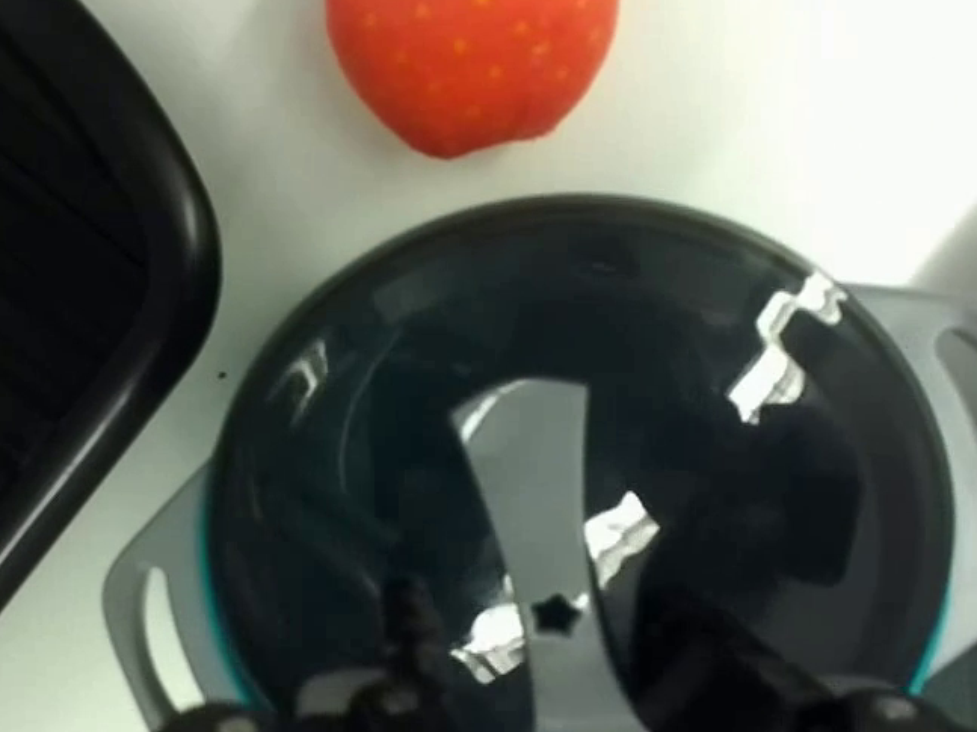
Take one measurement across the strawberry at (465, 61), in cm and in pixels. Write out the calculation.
Actual size: about 4.9 cm
Edge pixels: (337, 61), (604, 61)
Apparent size = 604 - 337 = 267 px
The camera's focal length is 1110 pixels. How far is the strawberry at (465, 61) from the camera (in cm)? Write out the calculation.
Distance from the camera = focal length * actual size / apparent size = 1110 * 4.9 / 267 = 20.4 cm
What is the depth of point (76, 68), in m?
0.217
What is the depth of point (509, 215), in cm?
15.7
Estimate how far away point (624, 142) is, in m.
0.234
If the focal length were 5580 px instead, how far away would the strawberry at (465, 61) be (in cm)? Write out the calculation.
Distance from the camera = focal length * actual size / apparent size = 5580 * 4.9 / 267 = 102.4 cm
